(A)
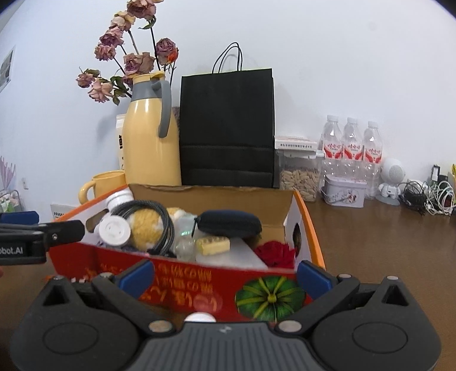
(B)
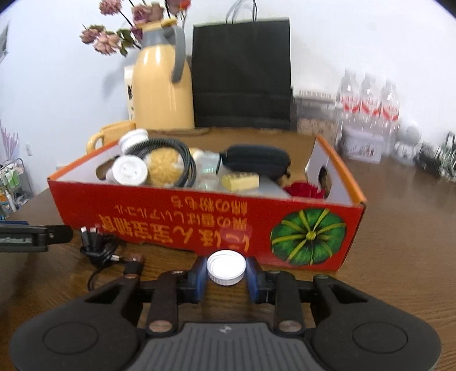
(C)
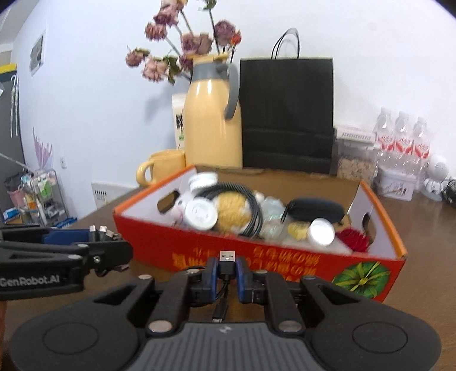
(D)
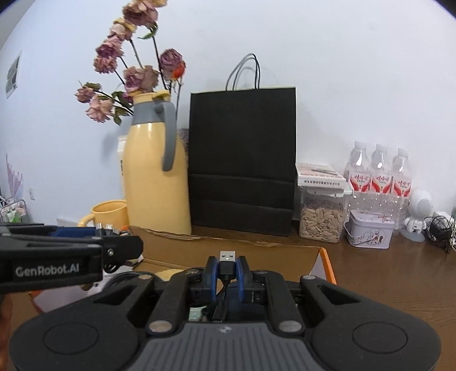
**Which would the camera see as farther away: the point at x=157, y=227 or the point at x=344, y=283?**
the point at x=157, y=227

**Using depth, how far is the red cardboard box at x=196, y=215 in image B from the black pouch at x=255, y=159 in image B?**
0.08 metres

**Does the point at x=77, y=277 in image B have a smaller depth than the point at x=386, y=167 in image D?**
yes

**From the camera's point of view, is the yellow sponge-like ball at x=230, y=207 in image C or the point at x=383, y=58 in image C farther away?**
the point at x=383, y=58 in image C

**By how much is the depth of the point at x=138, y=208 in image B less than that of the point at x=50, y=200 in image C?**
1.22 metres

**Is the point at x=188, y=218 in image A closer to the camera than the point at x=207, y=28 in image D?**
yes

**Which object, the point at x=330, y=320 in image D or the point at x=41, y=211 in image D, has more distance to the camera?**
the point at x=41, y=211 in image D

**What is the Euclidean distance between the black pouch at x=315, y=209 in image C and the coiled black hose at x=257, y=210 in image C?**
0.07 metres

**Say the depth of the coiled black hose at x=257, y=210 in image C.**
0.26 metres

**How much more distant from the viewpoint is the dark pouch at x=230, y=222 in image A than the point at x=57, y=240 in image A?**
0.10 metres

